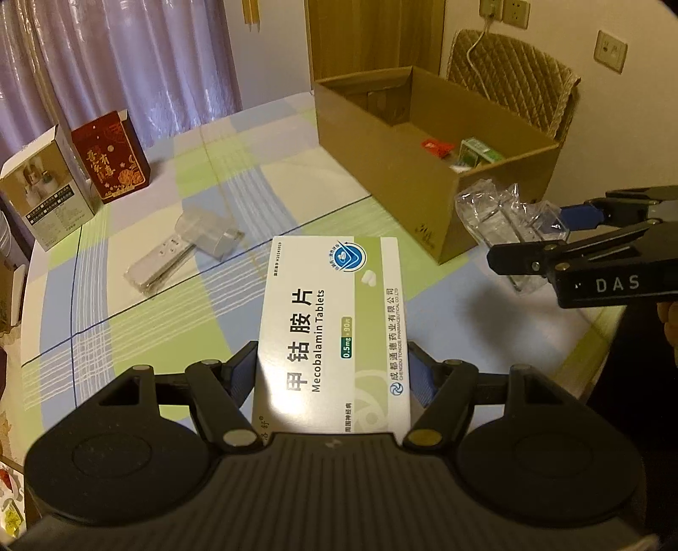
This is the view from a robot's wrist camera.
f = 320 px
Question: What distance separates the cardboard box at (428, 170) from the camera?
Answer: 30.1 cm

Question: Who is nearer to the camera, the Mecobalamin tablet box at (335, 331) or the checked tablecloth at (140, 314)?
Answer: the Mecobalamin tablet box

Question: From this vantage point, how far off is the surface at (548, 51)?
Answer: 54.0 cm

Question: Tell me the distance from the camera to the surface at (524, 232).
Answer: 17.3 cm

Question: Which is farther out, the surface at (313, 349) or the surface at (546, 402)?
Answer: the surface at (313, 349)

Question: What's farther from the viewpoint: the surface at (437, 171) or the surface at (576, 244)?
Answer: the surface at (437, 171)

Question: How far is the surface at (365, 60) from where the picture was taken?
Answer: 75.5 cm

Question: Can you estimate how far the cardboard box at (428, 170) is from the Mecobalamin tablet box at (335, 331)?
Answer: 22.6 cm

